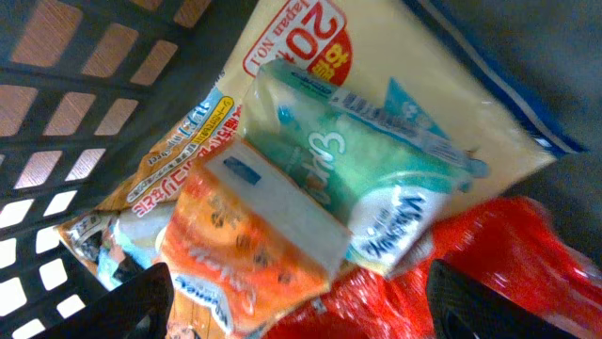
(1) Tell me the horizontal and vertical moves to align the end effector with the green-and-white soft pack at x=377, y=169.
Solution: Before approaching the green-and-white soft pack at x=377, y=169, the arm must first move 0.024 meters right and 0.031 meters up.
(2) Depth estimate for the green-and-white soft pack at x=377, y=169, please.
Solution: The depth of the green-and-white soft pack at x=377, y=169 is 0.093 meters.
(3) Under 0.0094 meters from my fingertips to the white strip at x=280, y=209? (Y/N)
Solution: N.
